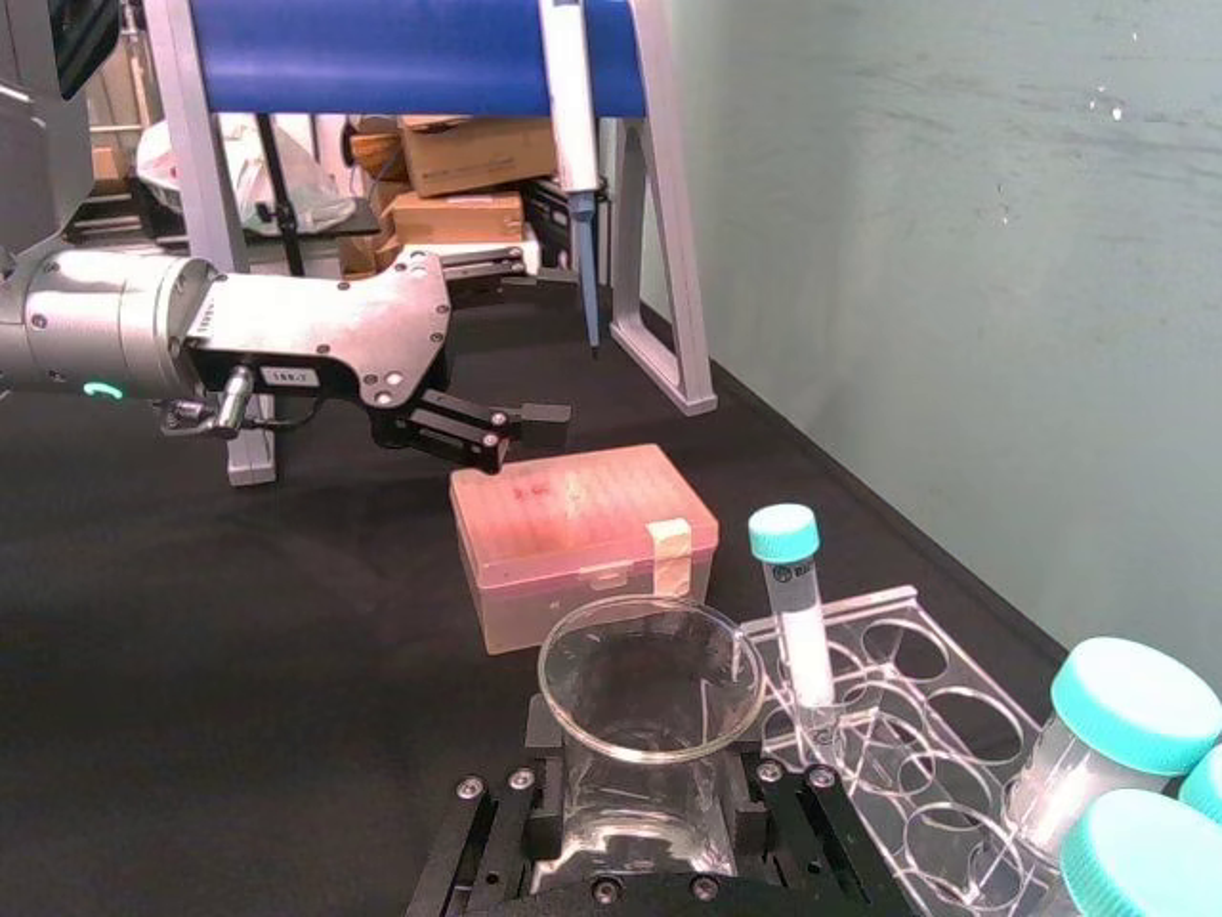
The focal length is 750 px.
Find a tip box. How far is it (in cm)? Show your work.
Position in the image: (583, 543)
Opposite edges: (465, 566), (714, 515)
Apparent span = √((714 − 465)² + (566 − 515)²) = 254 px
True span ≈ 12.0 cm
Depth = focal length × true span ÷ apparent span = 750 × 12.0 ÷ 254 = 35.4 cm
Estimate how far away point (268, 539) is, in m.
0.414
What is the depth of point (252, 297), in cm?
29.2
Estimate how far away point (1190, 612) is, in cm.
66.4
